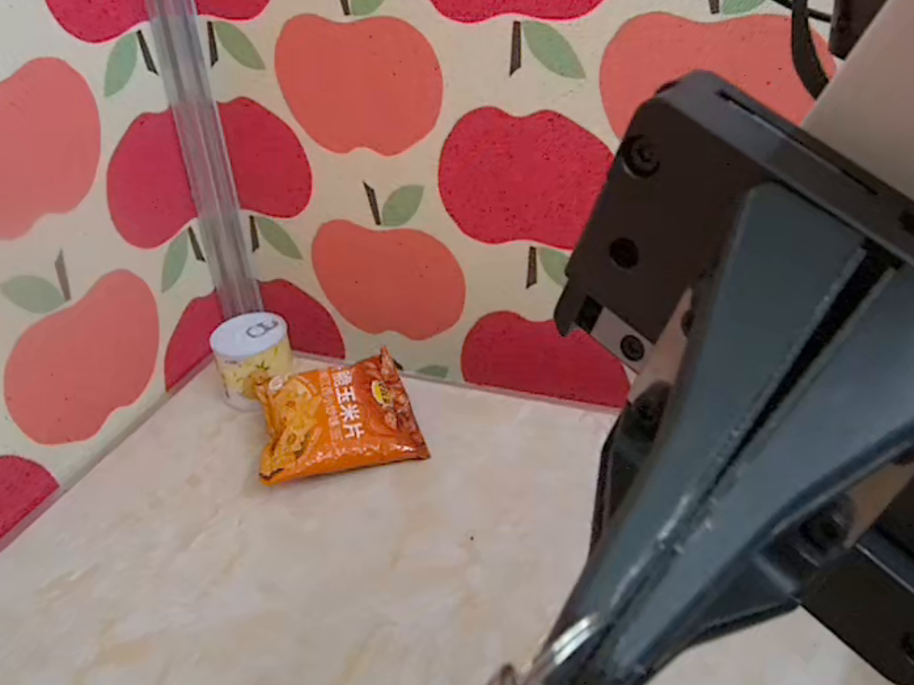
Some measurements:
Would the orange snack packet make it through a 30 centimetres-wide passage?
yep
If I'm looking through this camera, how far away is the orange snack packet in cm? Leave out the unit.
78.6
